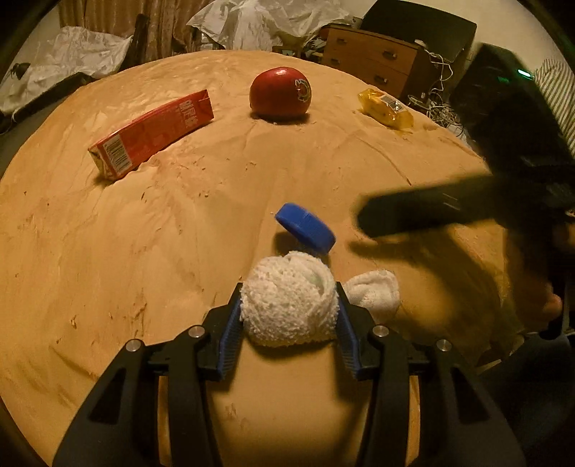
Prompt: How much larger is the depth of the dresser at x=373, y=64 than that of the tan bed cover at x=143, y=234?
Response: 88.5 centimetres

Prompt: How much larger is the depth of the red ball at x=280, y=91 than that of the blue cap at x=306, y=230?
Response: 9.0 centimetres

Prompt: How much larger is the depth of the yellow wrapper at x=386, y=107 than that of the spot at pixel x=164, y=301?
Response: 18.7 centimetres

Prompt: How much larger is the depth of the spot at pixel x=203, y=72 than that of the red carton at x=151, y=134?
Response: 29.6 centimetres

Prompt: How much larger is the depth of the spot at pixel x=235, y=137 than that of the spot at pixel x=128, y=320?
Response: 10.7 centimetres

